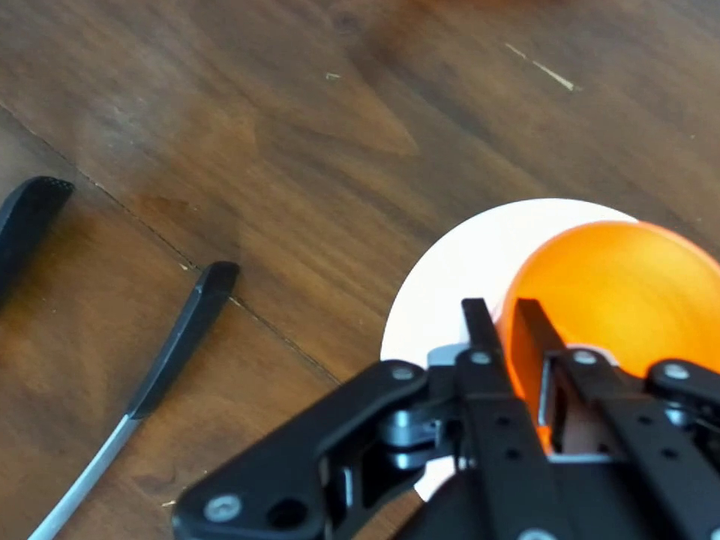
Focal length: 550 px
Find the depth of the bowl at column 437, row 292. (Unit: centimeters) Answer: 20.9 cm
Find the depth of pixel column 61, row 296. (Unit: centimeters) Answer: 24.9 cm
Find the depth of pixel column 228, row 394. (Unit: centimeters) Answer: 23.6 cm
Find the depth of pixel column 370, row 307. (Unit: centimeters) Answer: 24.2 cm
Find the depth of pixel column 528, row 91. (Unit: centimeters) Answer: 26.3 cm
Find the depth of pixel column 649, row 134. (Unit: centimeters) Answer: 25.6 cm
